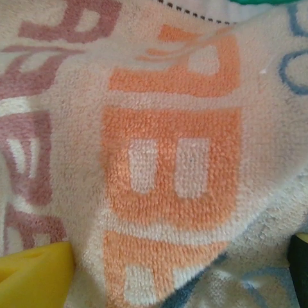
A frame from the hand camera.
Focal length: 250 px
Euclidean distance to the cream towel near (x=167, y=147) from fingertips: 1.6in
